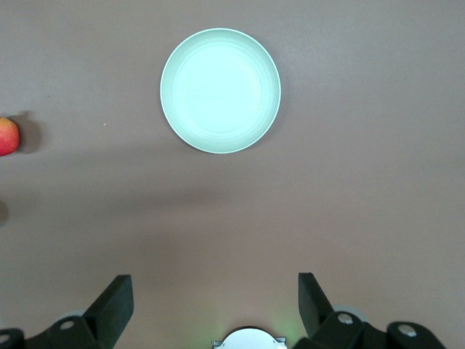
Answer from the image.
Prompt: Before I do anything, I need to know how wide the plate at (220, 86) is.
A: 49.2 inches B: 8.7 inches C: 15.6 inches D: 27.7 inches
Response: B

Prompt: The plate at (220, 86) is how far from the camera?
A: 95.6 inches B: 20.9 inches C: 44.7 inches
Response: B

